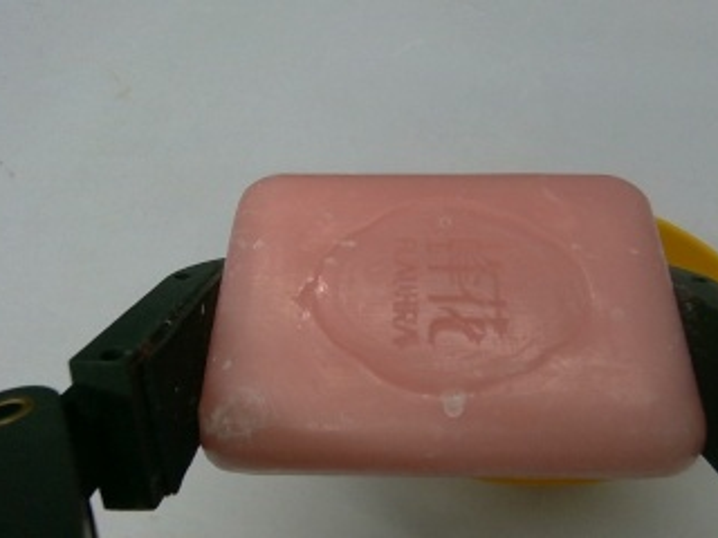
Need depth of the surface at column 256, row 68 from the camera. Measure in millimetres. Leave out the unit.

259

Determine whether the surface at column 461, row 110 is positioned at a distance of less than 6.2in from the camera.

No

